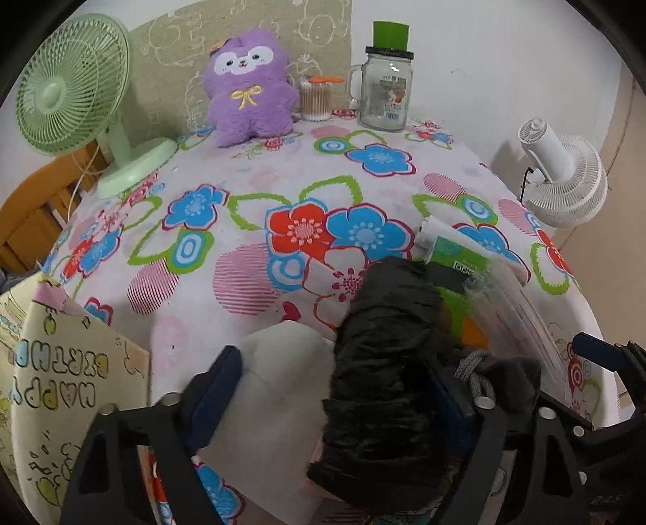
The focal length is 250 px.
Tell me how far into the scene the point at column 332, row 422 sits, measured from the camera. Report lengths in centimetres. It's about 8.5 centimetres away.
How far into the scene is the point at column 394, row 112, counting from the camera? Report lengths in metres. Roughly 0.297 metres from the viewpoint.
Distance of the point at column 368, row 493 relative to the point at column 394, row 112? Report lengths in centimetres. roughly 40.9 centimetres
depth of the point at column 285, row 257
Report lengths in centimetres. Close to 18.0 centimetres.
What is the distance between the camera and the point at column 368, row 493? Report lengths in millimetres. I'd estimate 60 millimetres.
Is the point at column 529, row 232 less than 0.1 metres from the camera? No.
